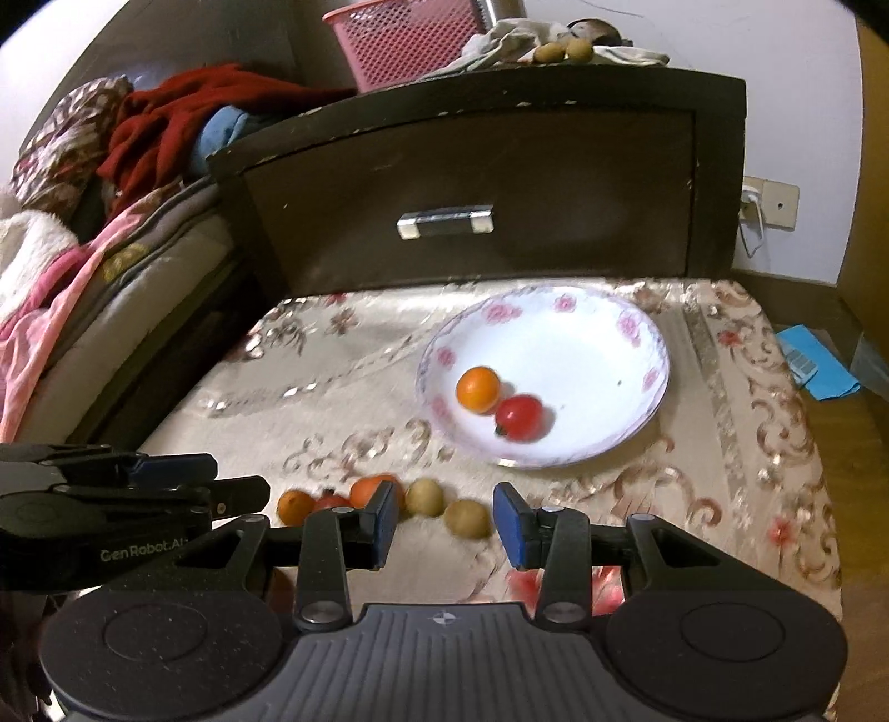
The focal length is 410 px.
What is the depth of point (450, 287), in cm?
39.9
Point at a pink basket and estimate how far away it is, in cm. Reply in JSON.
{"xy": [405, 39], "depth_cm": 38.4}
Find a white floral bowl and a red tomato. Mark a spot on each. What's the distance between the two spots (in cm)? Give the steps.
White floral bowl: pixel (588, 322), depth ≈ 31.2 cm
Red tomato: pixel (519, 417), depth ≈ 25.0 cm
Difference across the image ≈ 9.9 cm
Depth difference = 31.2 - 25.0 = 6.2 cm
Distance = √(difference across the image² + depth difference²) = √(9.9² + 6.2²) = 11.7 cm
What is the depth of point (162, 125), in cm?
36.9
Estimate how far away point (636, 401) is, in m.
0.25
